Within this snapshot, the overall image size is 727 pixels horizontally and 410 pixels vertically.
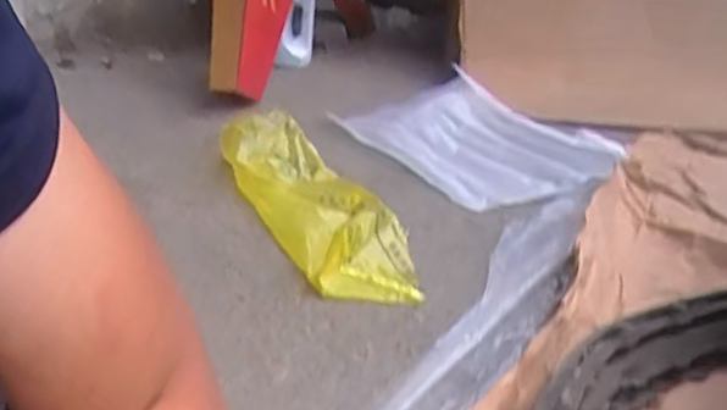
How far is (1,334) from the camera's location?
0.215m

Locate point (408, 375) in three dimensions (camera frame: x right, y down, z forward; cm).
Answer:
(4.7, 18.0, 81.6)

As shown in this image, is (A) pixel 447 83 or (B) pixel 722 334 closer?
(B) pixel 722 334

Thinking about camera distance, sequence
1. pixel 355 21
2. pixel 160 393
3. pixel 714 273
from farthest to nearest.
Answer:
pixel 355 21
pixel 714 273
pixel 160 393

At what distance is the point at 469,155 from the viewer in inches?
44.05

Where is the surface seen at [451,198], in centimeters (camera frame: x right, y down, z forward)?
(12.5, -1.0, 109.1)

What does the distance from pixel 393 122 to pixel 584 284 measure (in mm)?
437

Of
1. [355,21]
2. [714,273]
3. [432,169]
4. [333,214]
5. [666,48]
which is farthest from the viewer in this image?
[355,21]

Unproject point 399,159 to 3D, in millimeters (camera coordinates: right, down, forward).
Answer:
(55, -70, 1174)

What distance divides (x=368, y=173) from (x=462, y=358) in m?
0.404

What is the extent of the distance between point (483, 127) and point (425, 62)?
12.02 inches

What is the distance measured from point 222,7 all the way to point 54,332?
1958mm

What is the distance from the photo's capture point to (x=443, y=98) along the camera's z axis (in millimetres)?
1163

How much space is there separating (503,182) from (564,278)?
213mm

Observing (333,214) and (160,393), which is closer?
(160,393)

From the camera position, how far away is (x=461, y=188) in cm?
111.4

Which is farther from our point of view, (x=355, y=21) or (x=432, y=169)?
(x=355, y=21)

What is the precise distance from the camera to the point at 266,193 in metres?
1.094

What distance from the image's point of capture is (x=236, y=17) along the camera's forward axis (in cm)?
210.7

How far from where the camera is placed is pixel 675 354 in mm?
787

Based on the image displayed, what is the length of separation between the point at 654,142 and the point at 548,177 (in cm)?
13.5

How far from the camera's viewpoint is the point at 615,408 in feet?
2.372

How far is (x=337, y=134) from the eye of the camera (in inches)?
48.05
